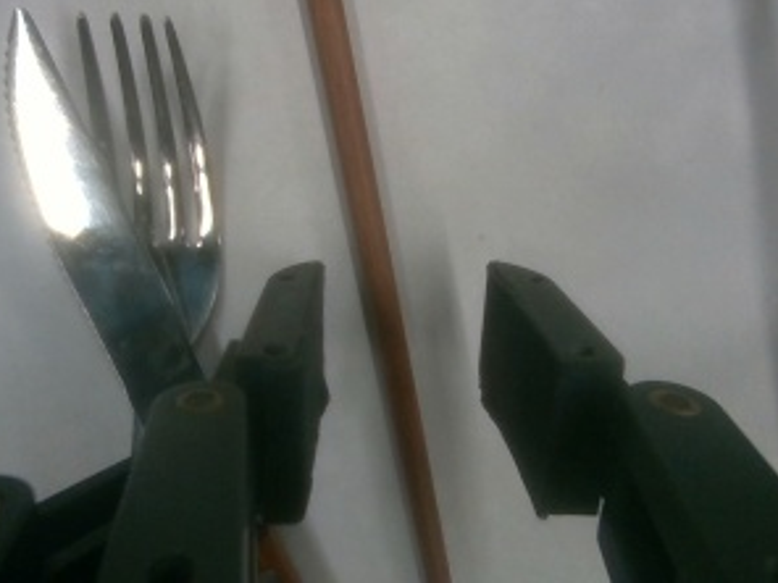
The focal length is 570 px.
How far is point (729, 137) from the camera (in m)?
0.125
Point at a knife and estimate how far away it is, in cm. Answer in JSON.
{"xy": [80, 240], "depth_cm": 10.4}
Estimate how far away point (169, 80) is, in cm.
11.5
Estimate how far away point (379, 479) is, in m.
0.125
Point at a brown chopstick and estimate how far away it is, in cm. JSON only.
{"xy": [364, 256], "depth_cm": 12.0}
